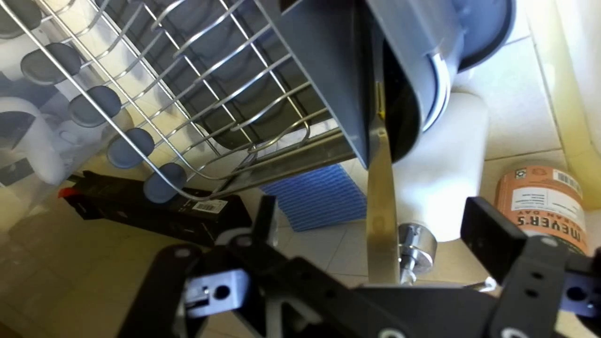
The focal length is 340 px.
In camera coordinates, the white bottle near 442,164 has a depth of 24.6 cm.
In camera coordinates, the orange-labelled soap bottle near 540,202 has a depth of 28.1 cm.
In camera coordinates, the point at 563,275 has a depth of 9.1 cm.
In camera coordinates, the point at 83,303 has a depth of 83.4 cm.
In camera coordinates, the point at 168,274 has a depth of 9.7 cm.
